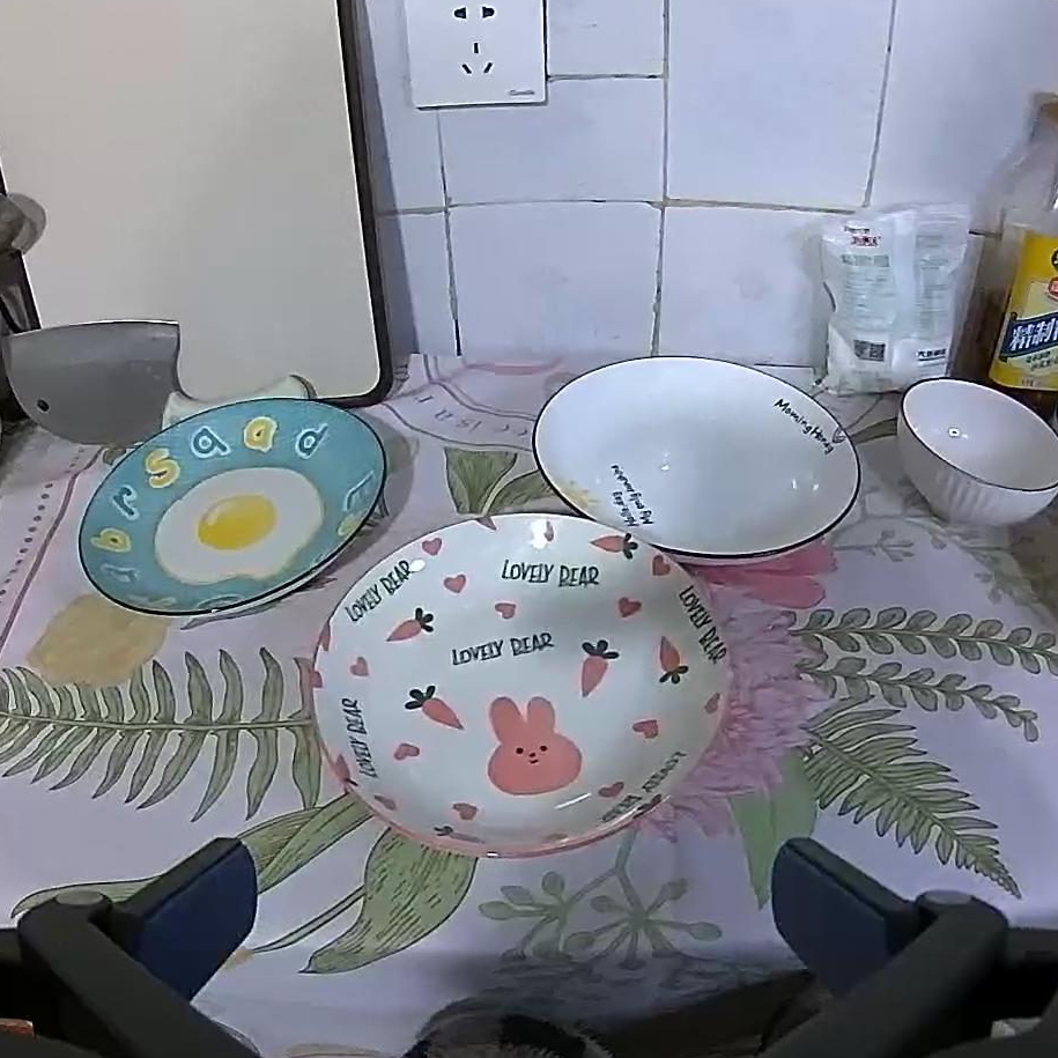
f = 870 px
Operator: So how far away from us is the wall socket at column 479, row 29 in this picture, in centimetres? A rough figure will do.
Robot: 44
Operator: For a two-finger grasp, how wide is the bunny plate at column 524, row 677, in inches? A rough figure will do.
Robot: 8
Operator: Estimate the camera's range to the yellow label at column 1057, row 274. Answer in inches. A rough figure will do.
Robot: 19
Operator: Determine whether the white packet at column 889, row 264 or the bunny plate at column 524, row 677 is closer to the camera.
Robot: bunny plate
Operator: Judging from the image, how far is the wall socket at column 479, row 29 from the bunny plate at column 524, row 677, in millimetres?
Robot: 404
